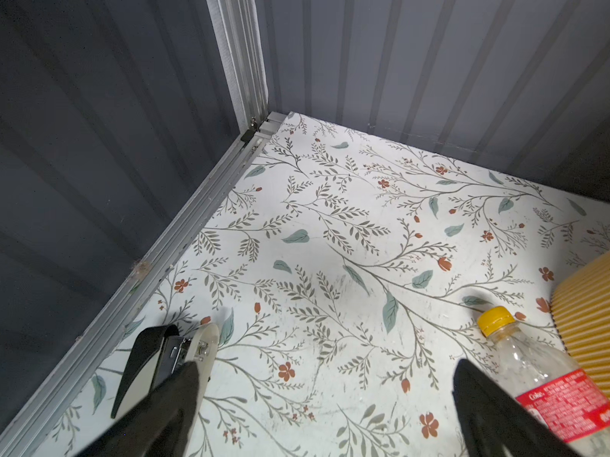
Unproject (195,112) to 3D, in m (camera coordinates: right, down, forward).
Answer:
(-0.150, -0.150, 0.369)

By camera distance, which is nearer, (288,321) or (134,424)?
(134,424)

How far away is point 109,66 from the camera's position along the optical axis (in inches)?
9.90

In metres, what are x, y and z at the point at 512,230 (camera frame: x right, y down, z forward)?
(0.264, 0.003, 0.305)

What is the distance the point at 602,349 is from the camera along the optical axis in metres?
0.200

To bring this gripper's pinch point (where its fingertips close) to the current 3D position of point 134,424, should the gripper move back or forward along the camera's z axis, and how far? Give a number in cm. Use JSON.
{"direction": "back", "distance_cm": 2.5}

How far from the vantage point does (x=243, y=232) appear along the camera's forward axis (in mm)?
314

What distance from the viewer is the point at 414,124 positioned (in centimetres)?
38.9

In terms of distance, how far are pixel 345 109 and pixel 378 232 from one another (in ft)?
0.718

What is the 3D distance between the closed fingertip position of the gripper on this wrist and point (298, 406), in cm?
15.6

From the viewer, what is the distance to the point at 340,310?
0.855 feet

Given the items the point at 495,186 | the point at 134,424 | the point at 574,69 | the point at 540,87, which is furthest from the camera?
the point at 495,186

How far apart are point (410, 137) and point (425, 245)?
0.194m

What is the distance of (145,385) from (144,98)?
26.5cm

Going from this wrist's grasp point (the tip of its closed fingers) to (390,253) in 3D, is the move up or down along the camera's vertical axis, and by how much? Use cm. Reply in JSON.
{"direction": "up", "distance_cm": 2.4}

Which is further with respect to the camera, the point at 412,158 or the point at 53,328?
the point at 412,158

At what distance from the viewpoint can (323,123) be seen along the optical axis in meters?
0.421

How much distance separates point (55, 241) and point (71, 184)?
0.166 ft

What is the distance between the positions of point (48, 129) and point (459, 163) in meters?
0.461

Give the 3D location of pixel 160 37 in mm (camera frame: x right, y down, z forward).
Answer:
(-154, -192, 290)

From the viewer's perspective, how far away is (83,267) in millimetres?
286

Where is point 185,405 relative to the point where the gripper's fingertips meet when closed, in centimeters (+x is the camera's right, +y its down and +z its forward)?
(-4.6, 0.4, -0.5)

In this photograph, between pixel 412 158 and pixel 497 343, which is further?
pixel 412 158

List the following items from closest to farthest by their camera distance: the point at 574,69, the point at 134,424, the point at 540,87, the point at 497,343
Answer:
the point at 134,424 < the point at 497,343 < the point at 574,69 < the point at 540,87

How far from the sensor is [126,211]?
312 mm

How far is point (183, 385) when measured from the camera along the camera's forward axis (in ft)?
0.288

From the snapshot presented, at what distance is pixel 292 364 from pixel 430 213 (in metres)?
0.236
